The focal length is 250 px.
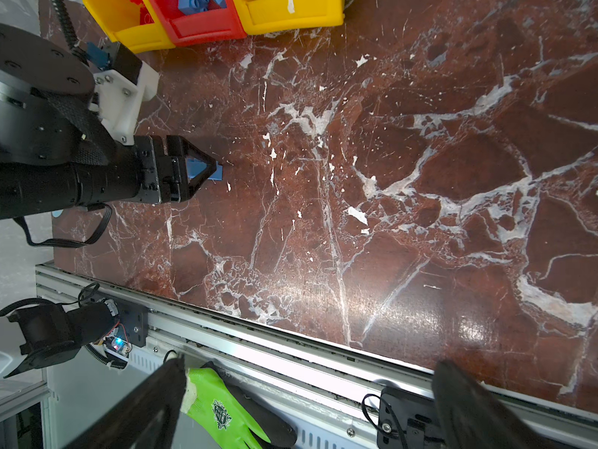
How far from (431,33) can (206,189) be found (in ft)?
1.078

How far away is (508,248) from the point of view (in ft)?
0.761

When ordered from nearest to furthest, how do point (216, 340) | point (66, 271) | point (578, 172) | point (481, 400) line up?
1. point (481, 400)
2. point (578, 172)
3. point (216, 340)
4. point (66, 271)

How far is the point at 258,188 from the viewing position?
1.137 ft

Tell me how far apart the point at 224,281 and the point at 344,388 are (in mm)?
214

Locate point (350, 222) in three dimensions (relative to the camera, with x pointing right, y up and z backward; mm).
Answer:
(60, 2, -295)

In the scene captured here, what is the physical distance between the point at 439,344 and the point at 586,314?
4.76 inches

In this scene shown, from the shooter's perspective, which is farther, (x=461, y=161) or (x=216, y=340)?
(x=216, y=340)

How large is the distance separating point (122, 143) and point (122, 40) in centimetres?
23.3

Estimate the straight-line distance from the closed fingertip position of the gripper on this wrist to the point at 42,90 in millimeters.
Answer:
208

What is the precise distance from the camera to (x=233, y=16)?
0.954 ft

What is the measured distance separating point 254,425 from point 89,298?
16.80 inches

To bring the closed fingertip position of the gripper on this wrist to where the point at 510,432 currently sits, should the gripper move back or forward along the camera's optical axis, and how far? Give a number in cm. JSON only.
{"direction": "back", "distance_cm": 3.6}

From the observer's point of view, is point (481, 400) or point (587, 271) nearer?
point (481, 400)

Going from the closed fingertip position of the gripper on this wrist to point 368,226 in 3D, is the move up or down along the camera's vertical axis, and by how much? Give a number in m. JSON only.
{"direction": "up", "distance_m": 0.049}

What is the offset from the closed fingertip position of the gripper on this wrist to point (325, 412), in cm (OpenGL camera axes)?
(3.3, -17.5, -22.8)

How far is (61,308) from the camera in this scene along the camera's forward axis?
43.1 cm

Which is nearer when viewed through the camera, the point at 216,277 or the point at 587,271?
the point at 587,271

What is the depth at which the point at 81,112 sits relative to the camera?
17.6 cm

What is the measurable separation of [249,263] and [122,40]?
0.364 m

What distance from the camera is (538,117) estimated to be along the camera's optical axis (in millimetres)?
217

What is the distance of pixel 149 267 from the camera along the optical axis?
45.7 cm

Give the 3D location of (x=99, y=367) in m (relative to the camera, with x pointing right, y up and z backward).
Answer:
(-0.427, -0.287, -0.550)

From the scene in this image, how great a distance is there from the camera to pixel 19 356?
0.354 metres

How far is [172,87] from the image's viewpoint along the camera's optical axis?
402 mm

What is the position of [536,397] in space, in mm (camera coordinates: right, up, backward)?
(222, -151, -229)

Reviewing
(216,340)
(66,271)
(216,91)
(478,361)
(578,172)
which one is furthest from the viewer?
(66,271)
